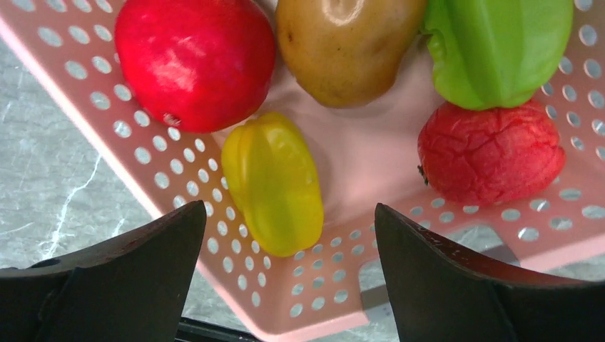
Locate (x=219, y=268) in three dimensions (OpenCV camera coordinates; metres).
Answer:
(-0.045, 0.052, 0.167)

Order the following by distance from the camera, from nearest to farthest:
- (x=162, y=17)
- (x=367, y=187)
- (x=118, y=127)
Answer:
(x=162, y=17), (x=118, y=127), (x=367, y=187)

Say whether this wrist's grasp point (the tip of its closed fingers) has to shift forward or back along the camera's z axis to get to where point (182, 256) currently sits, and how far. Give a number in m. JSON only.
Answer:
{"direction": "back", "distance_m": 0.027}

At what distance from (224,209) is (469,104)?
145mm

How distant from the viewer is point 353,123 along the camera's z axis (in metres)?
0.201

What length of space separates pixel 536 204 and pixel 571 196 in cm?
1.5

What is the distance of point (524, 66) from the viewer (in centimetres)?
12.0

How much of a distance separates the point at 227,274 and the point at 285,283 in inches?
1.97

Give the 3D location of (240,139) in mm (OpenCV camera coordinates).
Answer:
(-33, -18, 167)

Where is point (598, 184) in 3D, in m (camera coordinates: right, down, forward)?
(0.144, 0.006, 0.147)

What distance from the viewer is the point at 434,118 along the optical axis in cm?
17.0

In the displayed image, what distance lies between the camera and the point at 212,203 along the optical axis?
18.3cm

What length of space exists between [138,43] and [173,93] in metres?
0.023

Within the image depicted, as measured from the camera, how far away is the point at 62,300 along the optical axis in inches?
2.39

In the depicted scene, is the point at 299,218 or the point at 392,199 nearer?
the point at 299,218

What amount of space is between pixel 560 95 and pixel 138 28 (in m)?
0.196

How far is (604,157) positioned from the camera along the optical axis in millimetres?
144

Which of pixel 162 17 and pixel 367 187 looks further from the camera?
pixel 367 187

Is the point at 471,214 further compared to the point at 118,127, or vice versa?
the point at 471,214

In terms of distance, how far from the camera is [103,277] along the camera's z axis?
73mm

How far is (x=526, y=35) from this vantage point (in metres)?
0.116

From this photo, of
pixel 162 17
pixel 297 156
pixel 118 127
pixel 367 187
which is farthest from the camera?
pixel 367 187

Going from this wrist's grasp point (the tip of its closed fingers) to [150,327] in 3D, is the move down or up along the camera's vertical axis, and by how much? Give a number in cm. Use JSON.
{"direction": "down", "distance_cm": 3.1}

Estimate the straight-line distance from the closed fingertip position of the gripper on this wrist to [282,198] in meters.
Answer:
0.026

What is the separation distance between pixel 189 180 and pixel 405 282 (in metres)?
0.124

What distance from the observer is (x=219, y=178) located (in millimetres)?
199

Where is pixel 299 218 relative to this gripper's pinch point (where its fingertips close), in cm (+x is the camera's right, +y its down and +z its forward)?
(0.5, 1.0, 3.4)
